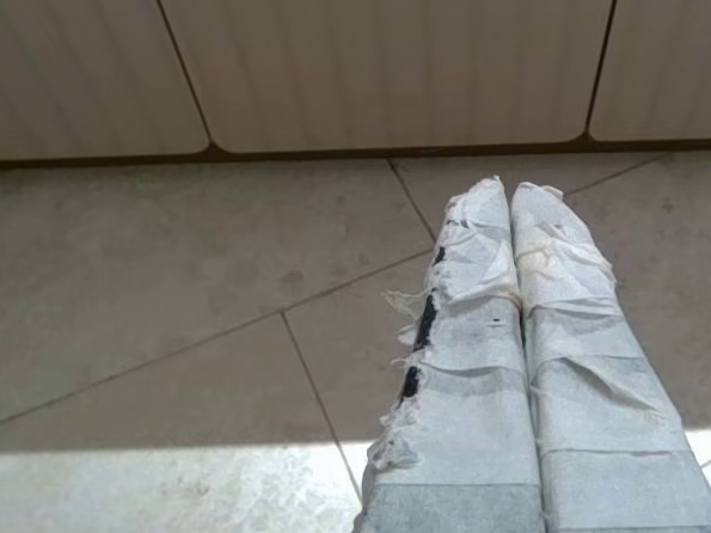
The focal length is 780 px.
Between point (570,59) and point (57,200), the nearer to the camera turns out to be point (570,59).
Comparing how far point (641,78) and point (668,157) are from the camera, the nearer is point (641,78).
Point (46,233) lies at roughly 943 millimeters from the camera.
The distance between the lens and point (216,89) is 828 millimeters.
The scene depth at point (637,29) is 735 millimeters.
